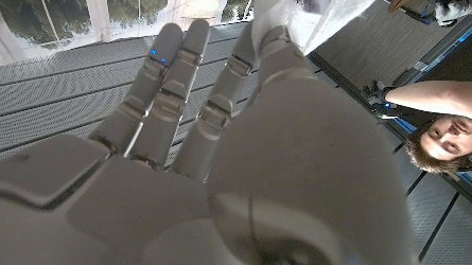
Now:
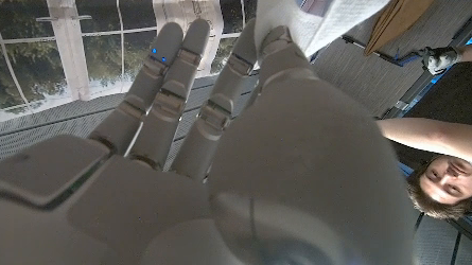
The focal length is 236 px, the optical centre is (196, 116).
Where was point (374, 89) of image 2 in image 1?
[395, 48]
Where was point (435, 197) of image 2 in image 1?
[433, 154]
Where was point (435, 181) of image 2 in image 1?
[435, 139]
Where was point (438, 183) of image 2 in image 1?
[438, 141]
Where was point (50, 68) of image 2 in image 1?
[77, 8]
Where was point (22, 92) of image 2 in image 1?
[55, 30]
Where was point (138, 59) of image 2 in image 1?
[153, 4]
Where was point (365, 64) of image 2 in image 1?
[389, 20]
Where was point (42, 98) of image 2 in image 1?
[71, 36]
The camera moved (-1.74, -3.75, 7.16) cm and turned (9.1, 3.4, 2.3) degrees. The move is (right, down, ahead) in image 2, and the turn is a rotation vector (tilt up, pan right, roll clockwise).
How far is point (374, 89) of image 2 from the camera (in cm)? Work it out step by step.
Match in image 1: (395, 48)
Lens distortion: small, but non-square pixels can throw off triangulation
Depth by eye ≈ 172.1 cm
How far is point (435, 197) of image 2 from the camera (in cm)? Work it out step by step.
Match in image 1: (433, 154)
Lens distortion: small, but non-square pixels can throw off triangulation
Depth by eye ≈ 102.0 cm
